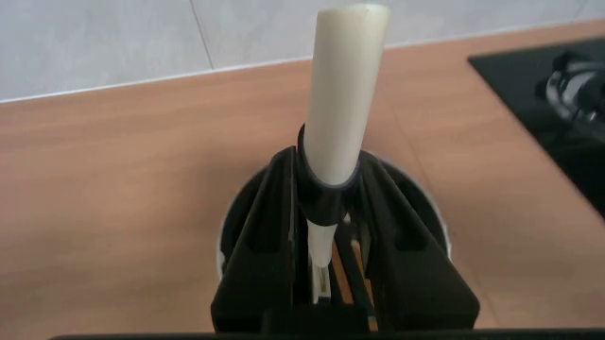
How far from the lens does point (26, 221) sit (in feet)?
1.312

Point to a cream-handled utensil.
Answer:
(345, 85)

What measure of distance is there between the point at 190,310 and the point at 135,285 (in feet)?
0.241

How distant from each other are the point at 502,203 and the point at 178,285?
0.441 metres

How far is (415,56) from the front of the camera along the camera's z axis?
1.980 ft

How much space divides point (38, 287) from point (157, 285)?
13.7 centimetres

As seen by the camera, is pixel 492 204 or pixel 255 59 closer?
pixel 492 204

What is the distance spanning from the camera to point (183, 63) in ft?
1.858

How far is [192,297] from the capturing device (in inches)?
13.82

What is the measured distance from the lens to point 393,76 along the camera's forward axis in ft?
1.866

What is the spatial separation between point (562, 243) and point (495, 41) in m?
0.428

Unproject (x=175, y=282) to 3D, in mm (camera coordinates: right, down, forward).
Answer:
(-148, 127, 359)

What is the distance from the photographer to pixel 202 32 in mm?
530

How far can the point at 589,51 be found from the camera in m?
0.574

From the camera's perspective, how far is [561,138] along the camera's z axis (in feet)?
1.560

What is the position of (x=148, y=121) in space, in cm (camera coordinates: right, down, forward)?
(-25.0, -8.6, 50.1)

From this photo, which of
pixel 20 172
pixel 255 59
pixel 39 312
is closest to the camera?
pixel 39 312

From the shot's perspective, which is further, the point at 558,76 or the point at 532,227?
the point at 558,76
